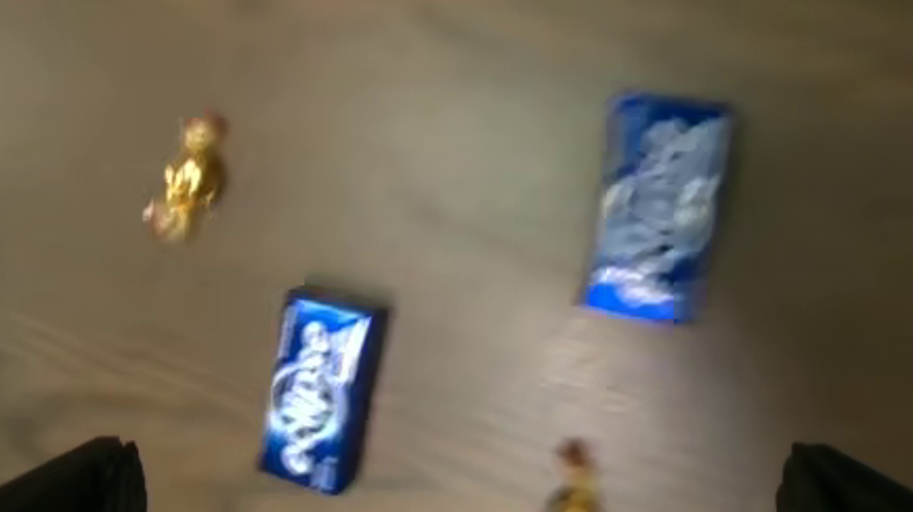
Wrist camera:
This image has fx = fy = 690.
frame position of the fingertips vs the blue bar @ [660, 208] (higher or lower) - lower
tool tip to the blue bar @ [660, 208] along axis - 13.5 centimeters
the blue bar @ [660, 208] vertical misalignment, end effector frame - down: 2.8 centimeters
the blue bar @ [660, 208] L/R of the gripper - right
